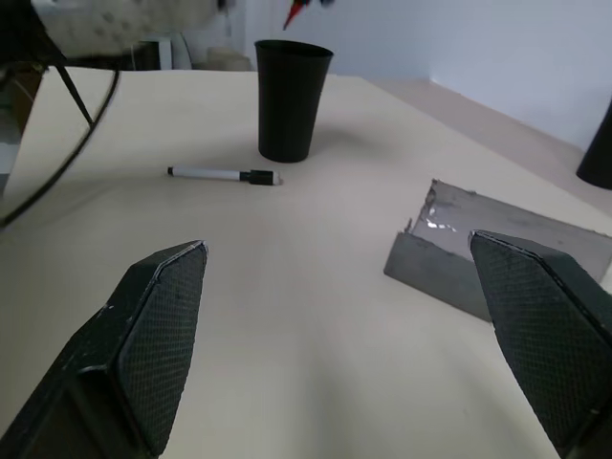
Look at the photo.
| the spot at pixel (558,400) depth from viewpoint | 6.7 cm |
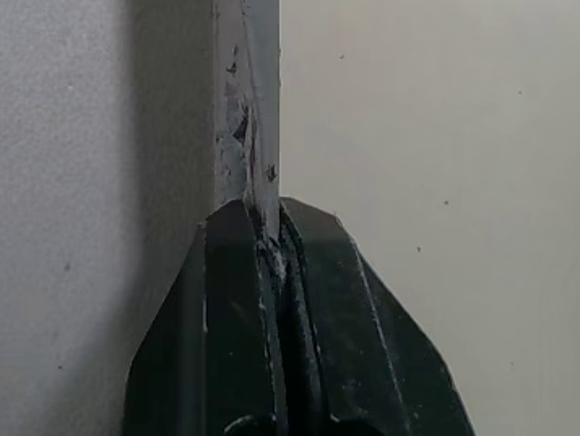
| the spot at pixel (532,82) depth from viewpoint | 11.5 cm |
